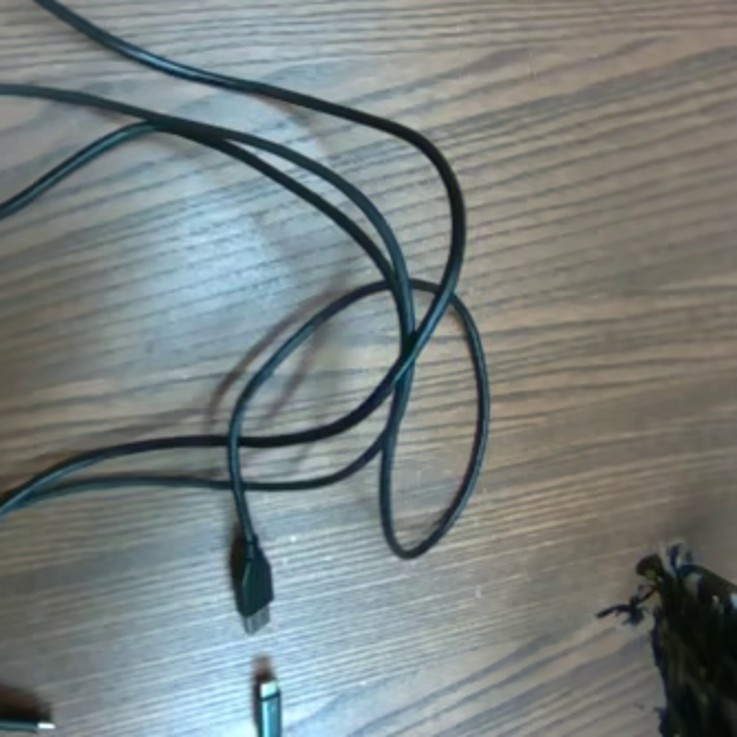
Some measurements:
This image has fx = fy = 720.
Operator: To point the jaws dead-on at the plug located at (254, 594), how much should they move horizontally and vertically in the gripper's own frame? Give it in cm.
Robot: Left: 2.7 centimeters, down: 16.4 centimeters.
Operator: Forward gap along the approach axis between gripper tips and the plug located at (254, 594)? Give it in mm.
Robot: About 161 millimeters.
